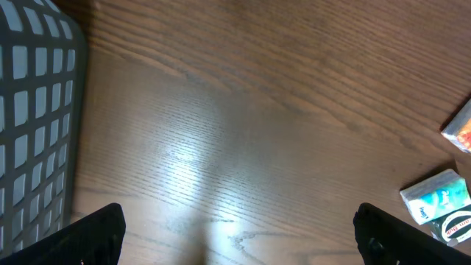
Approach-axis distance from fingertips to the dark green packet at (450, 227), please. Answer in cm.
18.1cm along the approach axis.
The dark green packet at (450, 227) is the target. How far do I shift sideways and vertically to align, in cm?
31.4cm right and 20.5cm down to line up with the dark green packet at (450, 227).
